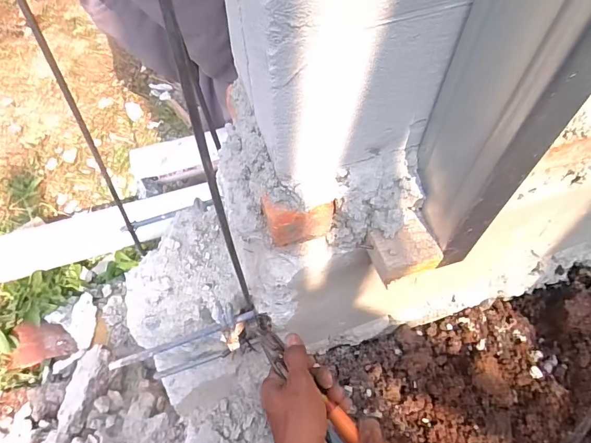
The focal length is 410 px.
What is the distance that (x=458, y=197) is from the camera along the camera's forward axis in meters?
0.304

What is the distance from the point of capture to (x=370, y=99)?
0.911 feet

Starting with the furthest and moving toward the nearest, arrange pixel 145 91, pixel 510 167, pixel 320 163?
pixel 145 91, pixel 320 163, pixel 510 167

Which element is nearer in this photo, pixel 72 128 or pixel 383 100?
pixel 383 100

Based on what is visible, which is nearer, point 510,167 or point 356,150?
point 510,167

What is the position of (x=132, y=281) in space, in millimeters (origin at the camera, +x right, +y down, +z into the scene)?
(-210, 77, 527)

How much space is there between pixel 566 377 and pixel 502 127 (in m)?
0.594

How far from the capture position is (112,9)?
709 millimetres

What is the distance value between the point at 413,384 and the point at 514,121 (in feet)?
1.486

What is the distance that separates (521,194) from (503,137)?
219 mm

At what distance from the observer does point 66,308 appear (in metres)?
0.945

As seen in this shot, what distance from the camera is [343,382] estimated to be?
0.588 meters

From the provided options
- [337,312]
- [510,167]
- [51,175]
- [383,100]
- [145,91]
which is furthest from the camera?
[145,91]

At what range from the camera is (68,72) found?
142.0cm

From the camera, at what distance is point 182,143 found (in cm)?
87.5

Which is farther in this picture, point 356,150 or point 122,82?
point 122,82

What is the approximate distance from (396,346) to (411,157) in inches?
14.00

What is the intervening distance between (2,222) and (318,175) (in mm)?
1132

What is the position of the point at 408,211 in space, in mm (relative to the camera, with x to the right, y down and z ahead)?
(101, -9, 365)

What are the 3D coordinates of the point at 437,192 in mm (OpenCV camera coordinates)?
(120, -25, 347)

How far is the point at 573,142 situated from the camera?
0.374 m

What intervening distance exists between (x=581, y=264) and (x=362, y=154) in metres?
0.573

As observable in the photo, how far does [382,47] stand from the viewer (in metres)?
0.244
